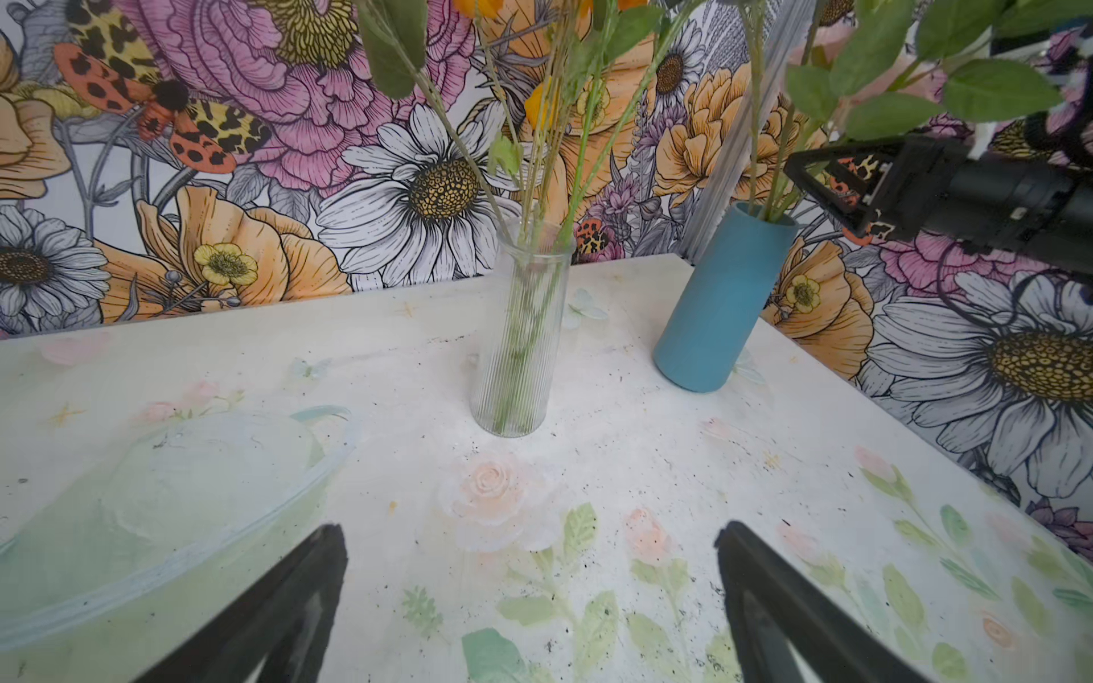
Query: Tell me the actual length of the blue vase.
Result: 8.2 inches
